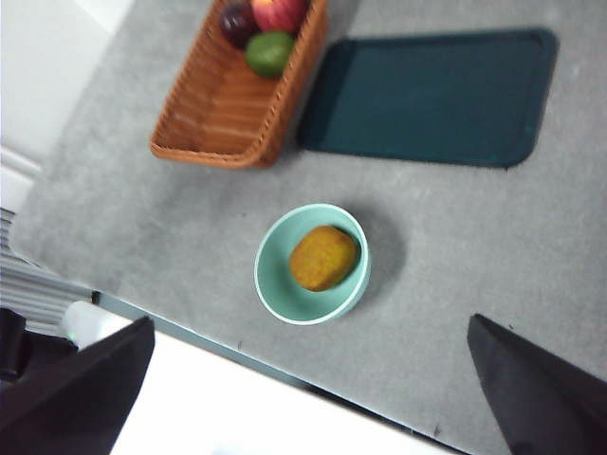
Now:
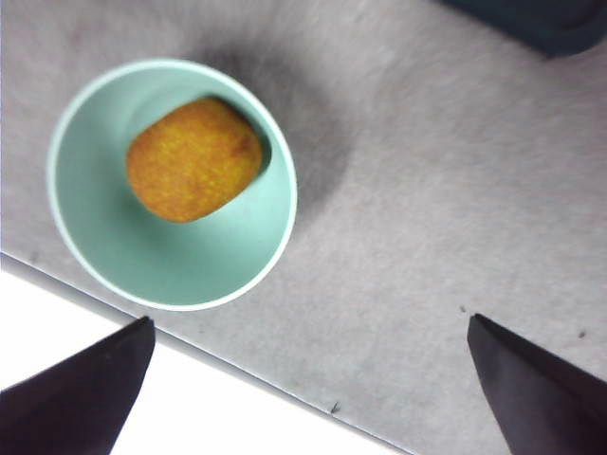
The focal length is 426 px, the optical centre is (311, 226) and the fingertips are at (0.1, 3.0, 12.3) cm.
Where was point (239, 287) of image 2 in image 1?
[329, 312]
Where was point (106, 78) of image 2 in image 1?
[287, 215]
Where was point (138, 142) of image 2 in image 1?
[295, 249]
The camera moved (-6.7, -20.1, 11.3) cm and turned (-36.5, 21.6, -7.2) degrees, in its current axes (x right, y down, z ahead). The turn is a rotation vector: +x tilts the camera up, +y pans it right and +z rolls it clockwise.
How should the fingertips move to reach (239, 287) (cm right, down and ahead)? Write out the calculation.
Same point in image 1: (329, 312)
Lens distortion: small
Corrected for the turn = (329, 312) rotated by (36.5, -21.6, 7.2) degrees = (158, 10)
Disparity in y = 10 - 287 = -277 px
Pixels from centre = 10 - 226 = -216 px
Depth = (focal length · move down - pixels from centre · move ahead) / disparity = (426 · (-20.1) - (-216) · 11.3) / (-277) = (-8562.6 - (-2440.8)) / (-277) = -6121.8 / (-277) = 22.1 cm
Right of the camera = (x - centre x) · depth / focal length = (239 - 311) · 22.1 / 426 = -3.7 cm
Down from the camera = (y - centre y) · depth / focal length = (287 - 226) · 22.1 / 426 = 3.2 cm
From the fingertips = (right, down, depth) - fingertips = (-3.7, 3.2, 22.1) - (0.1, 3.0, 12.3) = (-3.8, 0.2, 9.8) cm
Would the fingertips close on that exact spot? no
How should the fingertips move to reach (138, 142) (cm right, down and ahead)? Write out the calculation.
Same point in image 1: (295, 249)
Lens distortion: small
Corrected for the turn = (295, 249) rotated by (36.5, -21.6, 7.2) degrees = (113, -89)
Disparity in y = -89 - 142 = -231 px
Pixels from centre = -89 - 226 = -315 px
Depth = (focal length · move down - pixels from centre · move ahead) / disparity = (426 · (-20.1) - (-315) · 11.3) / (-231) = (-8562.6 - (-3559.5)) / (-231) = -5003.1 / (-231) = 21.7 cm
Right of the camera = (x - centre x) · depth / focal length = (138 - 311) · 21.7 / 426 = -8.8 cm
Down from the camera = (y - centre y) · depth / focal length = (142 - 226) · 21.7 / 426 = -4.3 cm
From the fingertips = (right, down, depth) - fingertips = (-8.8, -4.3, 21.7) - (0.1, 3.0, 12.3) = (-8.9, -7.3, 9.4) cm
Would the fingertips close on that exact spot? no
